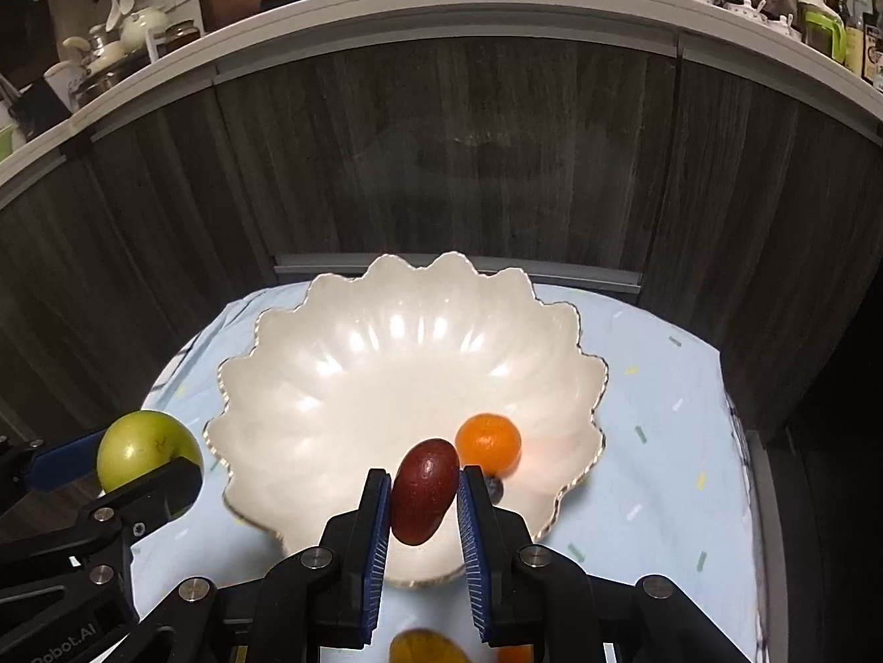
If a tool sweeps the apple rightward in the camera image, does the apple get closer to the dark red oval fruit located at (425,479)?
=> Yes
To decrease the gap between the dark red oval fruit located at (425,479) and the apple by moving only the dark red oval fruit located at (425,479), do I sweep it left or right in the image?
=> Left
